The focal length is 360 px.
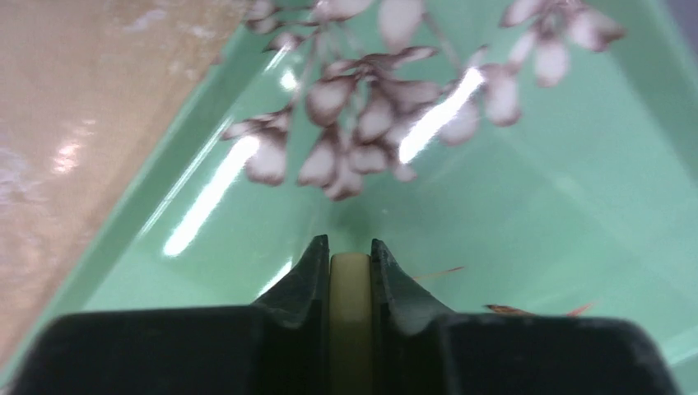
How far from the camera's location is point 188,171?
0.14 meters

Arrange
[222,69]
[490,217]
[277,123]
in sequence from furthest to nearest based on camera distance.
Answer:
[490,217], [277,123], [222,69]

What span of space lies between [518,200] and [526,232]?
18mm

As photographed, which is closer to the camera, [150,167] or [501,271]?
[150,167]

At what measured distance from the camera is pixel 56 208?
15.7 centimetres

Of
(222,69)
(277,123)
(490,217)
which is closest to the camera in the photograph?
(222,69)

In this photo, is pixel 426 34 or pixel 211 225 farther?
pixel 211 225

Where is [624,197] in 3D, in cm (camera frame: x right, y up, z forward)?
(11.7, 0.2, 15.4)

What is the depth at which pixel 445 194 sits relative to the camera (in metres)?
0.15

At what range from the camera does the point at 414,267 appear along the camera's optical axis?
17.2 cm

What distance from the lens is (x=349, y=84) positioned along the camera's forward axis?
0.13 meters

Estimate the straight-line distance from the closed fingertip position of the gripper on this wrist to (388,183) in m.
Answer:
0.04

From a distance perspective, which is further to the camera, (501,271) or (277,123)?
(501,271)

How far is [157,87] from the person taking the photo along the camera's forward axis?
13.1cm

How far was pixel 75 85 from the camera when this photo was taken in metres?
0.13

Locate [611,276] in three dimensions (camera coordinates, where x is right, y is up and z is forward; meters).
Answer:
(0.128, -0.037, 0.177)

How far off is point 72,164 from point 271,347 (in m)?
0.15

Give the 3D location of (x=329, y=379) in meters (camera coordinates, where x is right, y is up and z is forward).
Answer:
(-0.006, -0.043, 0.087)

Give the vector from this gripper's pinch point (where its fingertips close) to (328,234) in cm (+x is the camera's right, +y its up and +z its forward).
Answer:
(-1.0, 1.2, 1.3)

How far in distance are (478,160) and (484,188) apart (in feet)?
0.04

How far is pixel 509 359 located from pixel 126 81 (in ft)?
0.49

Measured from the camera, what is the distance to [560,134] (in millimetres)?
139

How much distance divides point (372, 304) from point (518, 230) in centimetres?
9.6

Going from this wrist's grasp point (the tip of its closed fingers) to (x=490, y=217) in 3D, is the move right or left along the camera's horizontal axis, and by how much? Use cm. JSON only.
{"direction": "right", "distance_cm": 6.1}

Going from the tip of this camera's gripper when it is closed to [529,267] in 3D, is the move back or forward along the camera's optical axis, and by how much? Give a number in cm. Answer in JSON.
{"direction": "forward", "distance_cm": 2.5}

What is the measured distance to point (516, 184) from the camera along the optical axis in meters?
0.15

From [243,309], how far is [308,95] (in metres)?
0.11
